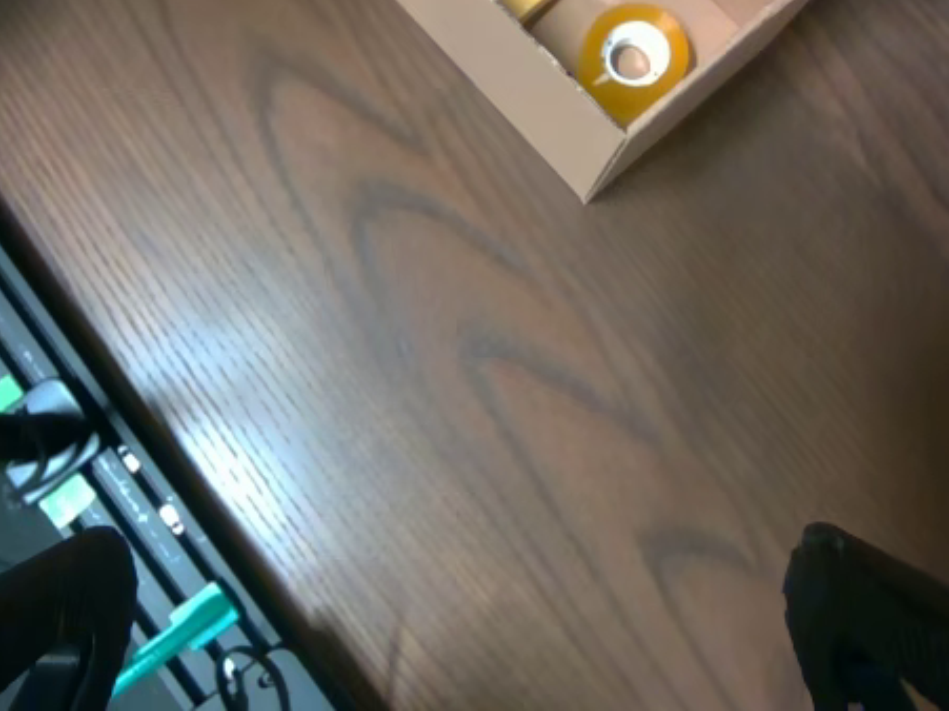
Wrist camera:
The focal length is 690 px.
[request] sideways + vertical offset from gripper axis to the tape roll at [636, 45]
Options: left by 9.5 cm; down by 5.9 cm | right by 9.5 cm; down by 5.9 cm | left by 9.5 cm; up by 5.9 cm | right by 9.5 cm; up by 5.9 cm
[reply] right by 9.5 cm; up by 5.9 cm
[request] how much further forward from the gripper tips to the tape roll at [636, 45]
Options: 45.2 cm | 31.5 cm
[reply] 31.5 cm
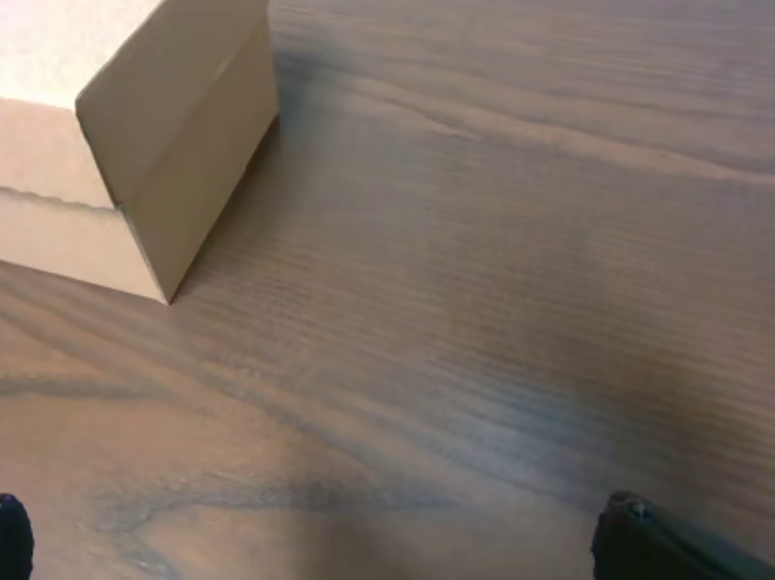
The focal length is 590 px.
[request] sideways + vertical offset from gripper axis to the box at [28, 133]
Options: right by 8.5 cm; up by 5.0 cm | left by 8.5 cm; up by 5.0 cm | left by 8.5 cm; down by 5.0 cm | right by 8.5 cm; down by 5.0 cm
[reply] left by 8.5 cm; up by 5.0 cm
[request] how much further forward from the gripper tips to the box at [28, 133]
Options: 34.8 cm | 11.5 cm | 16.6 cm | 24.1 cm
[reply] 11.5 cm
